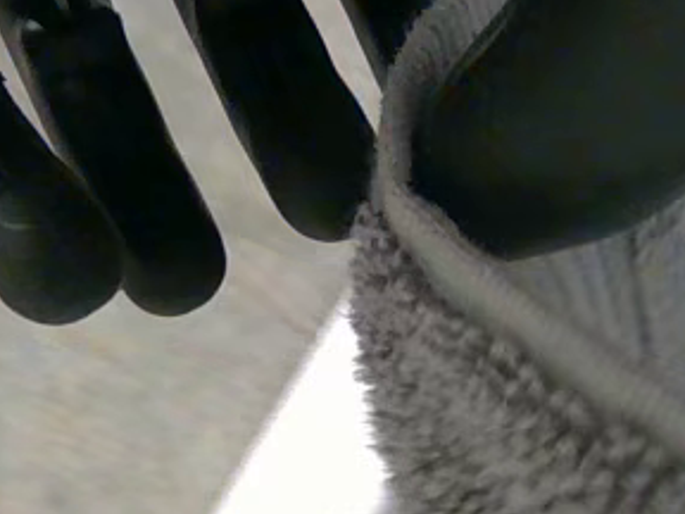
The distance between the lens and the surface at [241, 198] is 706 millimetres.
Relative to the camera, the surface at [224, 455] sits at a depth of 665 millimetres.
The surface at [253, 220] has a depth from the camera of 708 millimetres.
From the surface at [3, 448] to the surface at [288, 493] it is 194 millimetres.
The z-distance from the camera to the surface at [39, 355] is 621 millimetres.
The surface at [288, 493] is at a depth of 565 millimetres.
